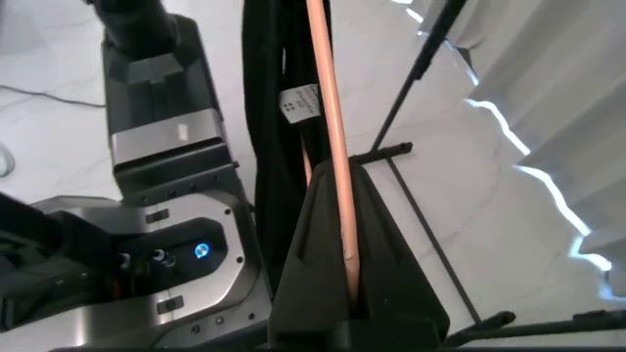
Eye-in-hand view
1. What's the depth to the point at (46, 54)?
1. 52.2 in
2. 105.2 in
1. 52.2 in
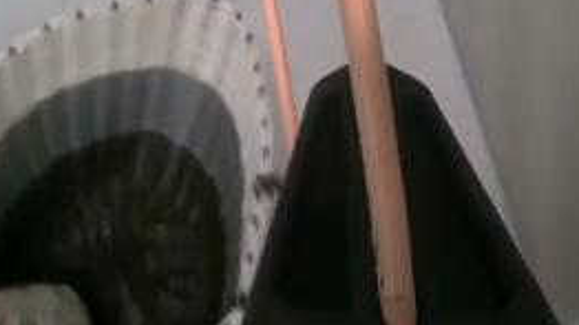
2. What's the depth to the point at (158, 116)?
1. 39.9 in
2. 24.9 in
1. 39.9 in
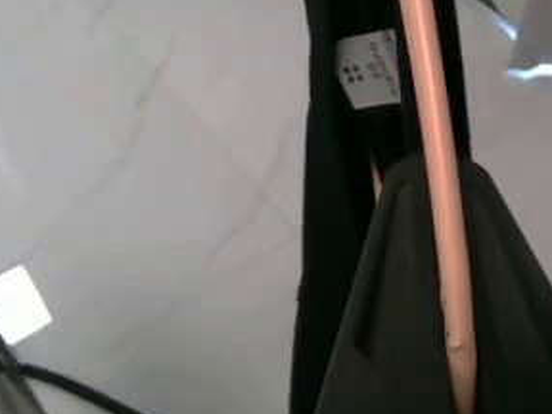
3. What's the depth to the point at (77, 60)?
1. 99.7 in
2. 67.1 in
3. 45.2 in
2. 67.1 in
